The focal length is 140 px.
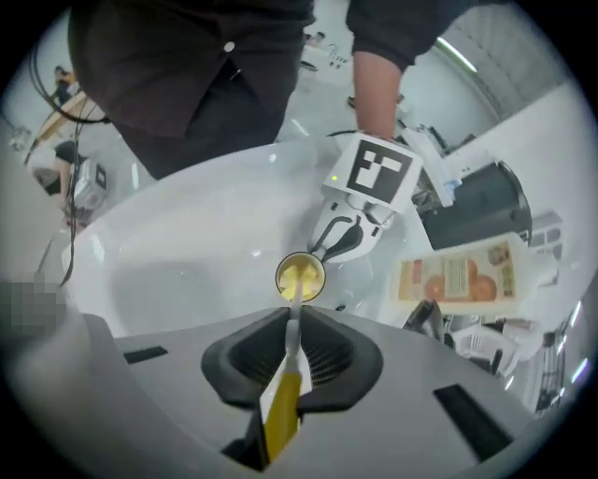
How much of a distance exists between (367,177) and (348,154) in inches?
1.19

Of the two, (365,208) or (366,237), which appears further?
(366,237)

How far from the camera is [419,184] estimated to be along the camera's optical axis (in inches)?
25.44

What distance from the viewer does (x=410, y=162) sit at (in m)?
0.10

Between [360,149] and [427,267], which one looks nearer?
[360,149]

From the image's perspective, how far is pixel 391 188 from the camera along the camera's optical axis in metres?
0.12

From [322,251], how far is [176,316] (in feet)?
0.84

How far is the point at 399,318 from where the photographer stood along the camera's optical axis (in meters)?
0.22

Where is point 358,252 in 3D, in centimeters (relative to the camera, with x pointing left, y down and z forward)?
(-8.9, 2.3, 19.6)

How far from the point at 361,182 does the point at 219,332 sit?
0.17m

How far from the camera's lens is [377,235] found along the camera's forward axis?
0.18 metres

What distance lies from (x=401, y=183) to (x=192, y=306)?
330 millimetres

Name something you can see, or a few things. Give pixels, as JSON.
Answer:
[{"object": "cup", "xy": [300, 278]}]

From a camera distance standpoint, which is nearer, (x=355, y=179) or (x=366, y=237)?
(x=355, y=179)

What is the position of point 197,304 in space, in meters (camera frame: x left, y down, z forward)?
(0.163, 0.111, 0.189)

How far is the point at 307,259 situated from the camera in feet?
0.66

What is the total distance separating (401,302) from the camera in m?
0.20

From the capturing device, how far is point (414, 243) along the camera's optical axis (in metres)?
0.31
